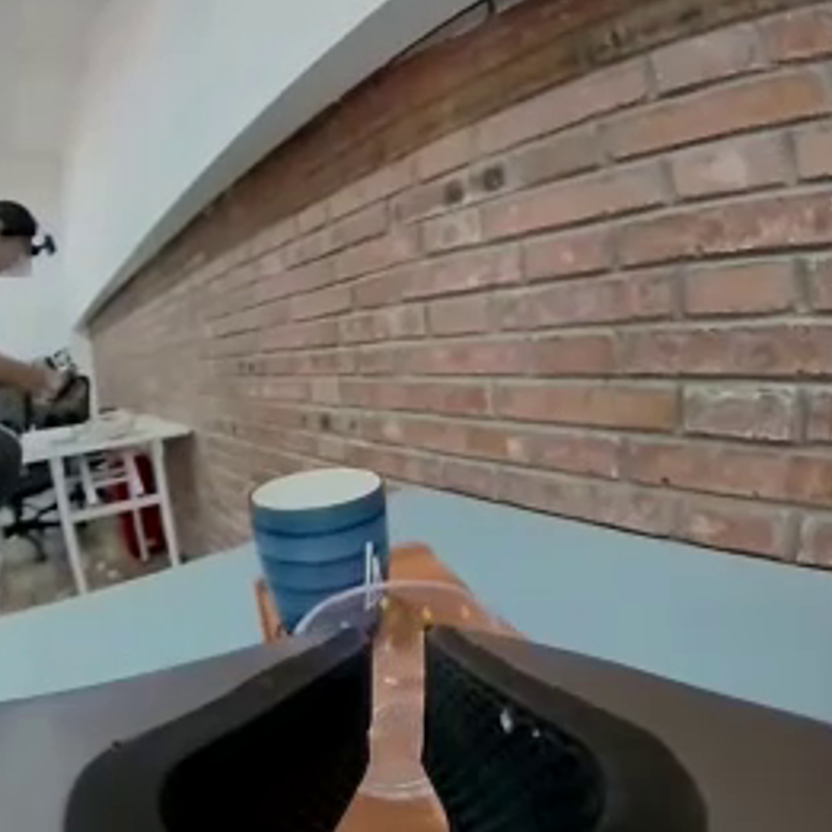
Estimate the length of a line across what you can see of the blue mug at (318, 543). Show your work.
Actual size ≈ 6.8 cm
Edge pixels: (260, 558), (387, 526)
Size in pixels = √((387 - 260)² + (558 - 526)²) = 131 px
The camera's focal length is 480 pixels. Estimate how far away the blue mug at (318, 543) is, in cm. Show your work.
Depth = focal length · actual size / size in pixels = 480 · 6.8 / 131 = 24.9 cm
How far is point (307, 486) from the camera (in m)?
0.270
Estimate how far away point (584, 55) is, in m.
0.452
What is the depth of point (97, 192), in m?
1.994
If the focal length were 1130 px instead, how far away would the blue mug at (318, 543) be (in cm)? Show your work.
Depth = focal length · actual size / size in pixels = 1130 · 6.8 / 131 = 58.7 cm
